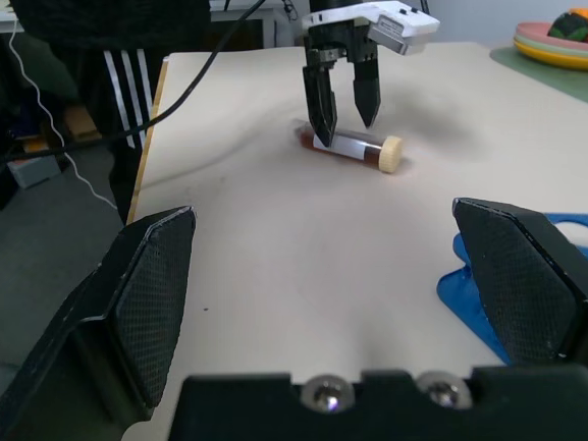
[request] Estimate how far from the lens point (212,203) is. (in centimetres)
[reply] approximately 34.0 cm
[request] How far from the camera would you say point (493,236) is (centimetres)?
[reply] approximately 8.5 cm
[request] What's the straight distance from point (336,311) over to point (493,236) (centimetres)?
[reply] approximately 17.3 cm
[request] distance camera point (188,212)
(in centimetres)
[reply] approximately 10.1 cm
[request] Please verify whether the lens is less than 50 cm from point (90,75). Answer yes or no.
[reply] no
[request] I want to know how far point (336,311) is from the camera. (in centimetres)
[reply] approximately 25.0 cm
